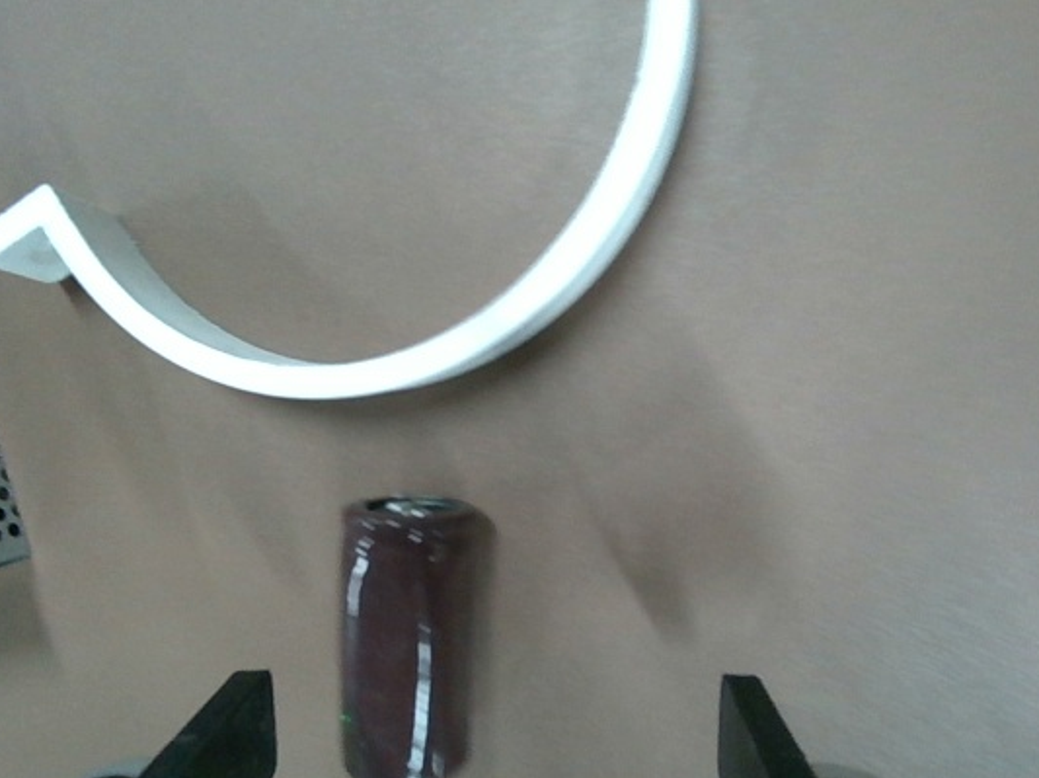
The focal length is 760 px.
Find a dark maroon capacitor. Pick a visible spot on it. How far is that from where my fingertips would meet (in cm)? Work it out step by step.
Where the fingertips would meet: at (496, 715), depth ≈ 16.4 cm
Dark maroon capacitor: at (414, 548), depth ≈ 16.4 cm
Forward = object depth - fingertip depth = 16.4 - 16.4 = 0.0 cm
Right of the fingertips ≈ -1.8 cm
Down from the fingertips ≈ -3.6 cm
Distance = √(forward² + right² + down²) = √(0.0² + (-1.8)² + (-3.6)²) = 4.0 cm
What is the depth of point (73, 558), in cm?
20.9
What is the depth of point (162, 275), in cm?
19.6
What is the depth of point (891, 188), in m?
0.158
